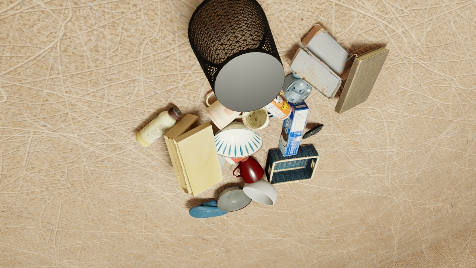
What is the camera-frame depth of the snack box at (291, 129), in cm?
121.1
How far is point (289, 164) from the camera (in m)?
1.304
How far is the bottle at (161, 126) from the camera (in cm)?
106.6
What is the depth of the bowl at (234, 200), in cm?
141.7
